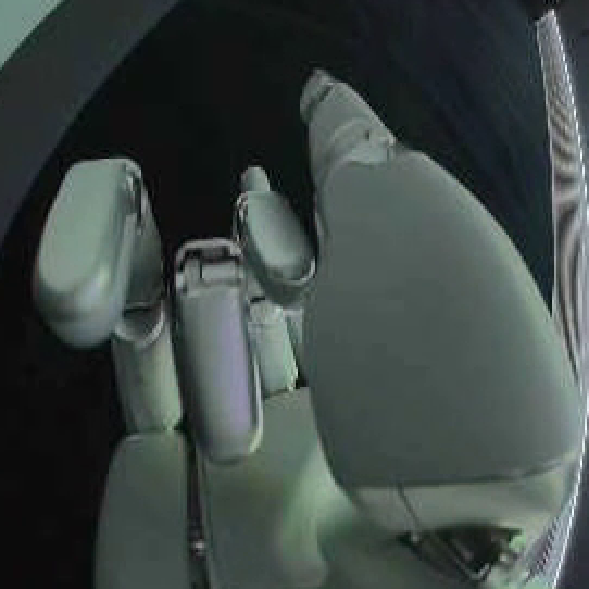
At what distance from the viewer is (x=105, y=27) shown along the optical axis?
0.600 feet

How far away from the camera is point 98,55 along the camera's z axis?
0.201m

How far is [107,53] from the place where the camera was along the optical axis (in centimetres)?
21.2

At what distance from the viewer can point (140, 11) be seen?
0.215 m
